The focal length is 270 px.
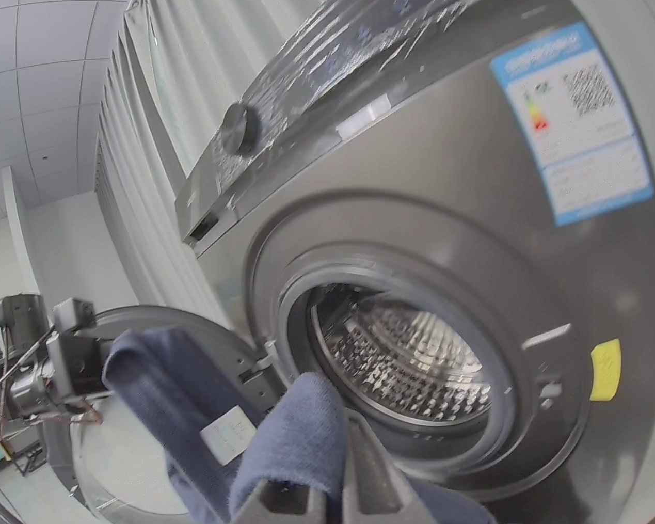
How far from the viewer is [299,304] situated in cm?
36.0

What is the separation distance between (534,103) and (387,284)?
17.5 centimetres

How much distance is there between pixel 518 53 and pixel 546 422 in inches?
11.21

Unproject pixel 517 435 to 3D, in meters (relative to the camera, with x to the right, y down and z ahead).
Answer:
(0.185, 0.168, 0.196)

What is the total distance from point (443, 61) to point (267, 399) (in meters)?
0.470

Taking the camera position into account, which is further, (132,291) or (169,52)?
(132,291)

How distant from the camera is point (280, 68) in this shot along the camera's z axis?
0.217m

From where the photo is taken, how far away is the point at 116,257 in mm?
3120

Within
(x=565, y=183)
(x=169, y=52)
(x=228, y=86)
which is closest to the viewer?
(x=565, y=183)

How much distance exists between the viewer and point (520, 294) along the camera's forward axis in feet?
0.541

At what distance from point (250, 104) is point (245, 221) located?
13.7 cm

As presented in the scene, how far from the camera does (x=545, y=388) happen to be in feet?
0.559

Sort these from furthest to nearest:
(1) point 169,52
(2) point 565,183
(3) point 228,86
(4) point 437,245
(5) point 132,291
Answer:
(5) point 132,291 → (1) point 169,52 → (3) point 228,86 → (4) point 437,245 → (2) point 565,183

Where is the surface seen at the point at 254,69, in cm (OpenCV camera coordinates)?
(-27.0, -71.7, 85.5)

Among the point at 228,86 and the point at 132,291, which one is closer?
the point at 228,86

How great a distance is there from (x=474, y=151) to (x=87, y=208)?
4.587 m

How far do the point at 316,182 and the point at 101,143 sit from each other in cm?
353.9

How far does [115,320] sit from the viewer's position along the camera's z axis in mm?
325

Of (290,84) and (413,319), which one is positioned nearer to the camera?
(290,84)

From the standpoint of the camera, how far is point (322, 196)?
24.0 cm

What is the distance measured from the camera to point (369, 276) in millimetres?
244

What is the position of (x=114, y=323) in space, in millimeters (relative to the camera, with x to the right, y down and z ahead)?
(-312, 89, 324)

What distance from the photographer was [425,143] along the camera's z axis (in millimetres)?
167
